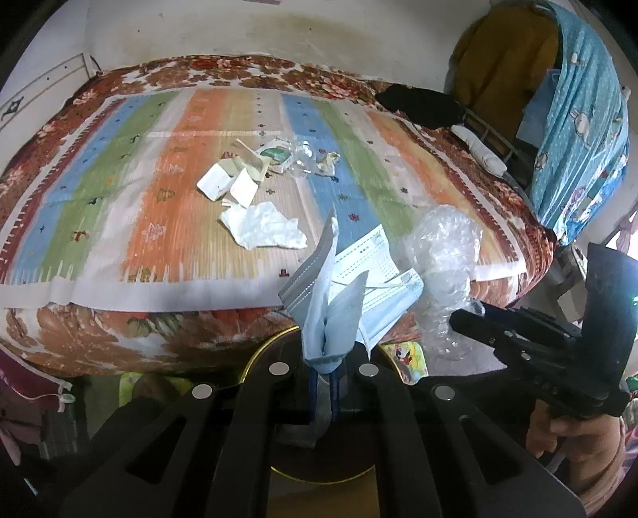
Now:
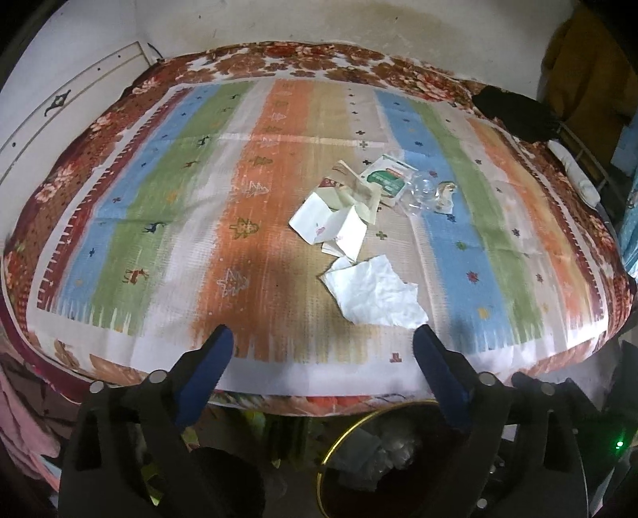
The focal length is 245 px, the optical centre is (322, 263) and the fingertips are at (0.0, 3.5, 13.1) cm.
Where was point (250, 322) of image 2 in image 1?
[165, 256]
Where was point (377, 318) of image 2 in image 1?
[262, 240]
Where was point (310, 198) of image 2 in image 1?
[212, 168]
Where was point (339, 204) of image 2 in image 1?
[235, 171]
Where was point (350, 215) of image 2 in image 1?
[242, 174]
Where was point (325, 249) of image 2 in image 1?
[224, 202]
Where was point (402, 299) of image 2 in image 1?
[284, 227]
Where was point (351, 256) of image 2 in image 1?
[244, 204]
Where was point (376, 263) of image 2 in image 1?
[263, 206]
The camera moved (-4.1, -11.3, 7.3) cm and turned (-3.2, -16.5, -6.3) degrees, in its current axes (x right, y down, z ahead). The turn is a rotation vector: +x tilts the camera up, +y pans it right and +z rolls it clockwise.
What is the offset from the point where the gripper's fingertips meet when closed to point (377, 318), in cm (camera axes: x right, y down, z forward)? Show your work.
Match in image 1: (262, 240)
Lens distortion: small
Without the rotation = (262, 240) rotated by (3.2, 16.5, 6.3) degrees = (337, 224)
Parallax in y = 224 - 318 = -94 px
Pixels from centre = 224 - 263 = -39 px
Depth = (focal length * move down - pixels from centre * move ahead) / parallax = (245 * (-11.3) - (-39) * 7.3) / (-94) = (-2768.5 - (-284.7)) / (-94) = -2483.8 / (-94) = 26.4 cm
Right of the camera: about 6.1 cm
Down from the camera: about 6.1 cm
Offset = (right, down, depth) - fingertips = (6.1, 6.1, 26.4) - (0.0, 3.5, 13.1) = (6.1, 2.6, 13.3) cm
Is that point where the fingertips would close? no
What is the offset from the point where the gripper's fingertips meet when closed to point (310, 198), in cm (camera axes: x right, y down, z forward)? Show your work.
Match in image 1: (212, 168)
Lens distortion: too large to triangulate
Estimated depth: about 32.5 cm
Right of the camera: about -1.7 cm
Down from the camera: about -8.8 cm
Offset = (right, down, depth) - fingertips = (-1.7, -8.8, 32.5) - (0.0, 3.5, 13.1) = (-1.7, -12.3, 19.4) cm
Is that point where the fingertips would close? no
